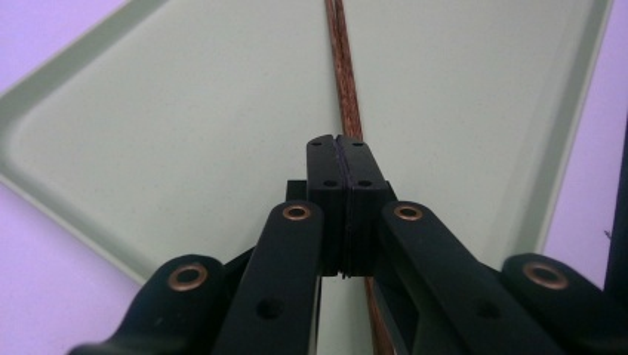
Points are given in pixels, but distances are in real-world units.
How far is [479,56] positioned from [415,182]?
0.340 ft

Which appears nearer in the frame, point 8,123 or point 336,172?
point 336,172

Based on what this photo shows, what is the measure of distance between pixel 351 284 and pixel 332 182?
6.8 cm

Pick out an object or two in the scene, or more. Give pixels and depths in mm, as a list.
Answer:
- sticks (341, 73): 192 mm

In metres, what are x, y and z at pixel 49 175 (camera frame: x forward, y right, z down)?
(0.164, -0.136, -0.001)

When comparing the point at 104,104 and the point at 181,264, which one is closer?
the point at 181,264

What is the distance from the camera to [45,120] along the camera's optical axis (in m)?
0.180

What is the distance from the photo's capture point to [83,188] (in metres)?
0.161

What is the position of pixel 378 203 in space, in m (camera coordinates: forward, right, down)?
(0.084, 0.017, 0.007)

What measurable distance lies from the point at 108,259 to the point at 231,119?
92 millimetres

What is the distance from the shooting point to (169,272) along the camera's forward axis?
62 mm

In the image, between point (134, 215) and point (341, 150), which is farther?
point (134, 215)

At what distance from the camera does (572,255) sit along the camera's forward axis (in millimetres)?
145

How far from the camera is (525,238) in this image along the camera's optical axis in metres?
0.145

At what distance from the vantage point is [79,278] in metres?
0.142

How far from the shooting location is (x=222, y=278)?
6.3 cm

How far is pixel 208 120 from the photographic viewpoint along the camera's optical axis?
0.180 m

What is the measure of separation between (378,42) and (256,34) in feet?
0.262
